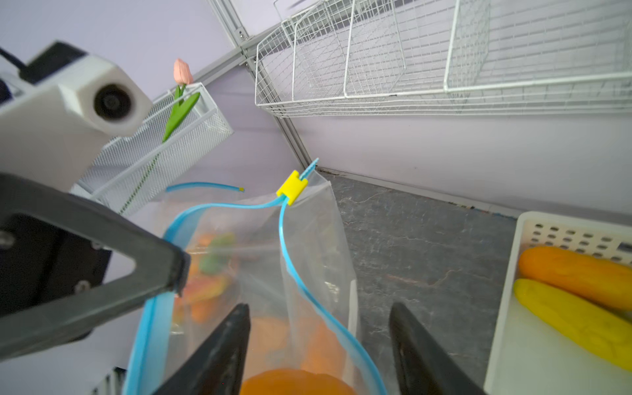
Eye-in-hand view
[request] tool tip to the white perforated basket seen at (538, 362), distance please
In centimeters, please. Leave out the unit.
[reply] 34.7
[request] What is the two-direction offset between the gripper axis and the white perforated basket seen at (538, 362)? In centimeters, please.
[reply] 26.6 right / 20.2 down
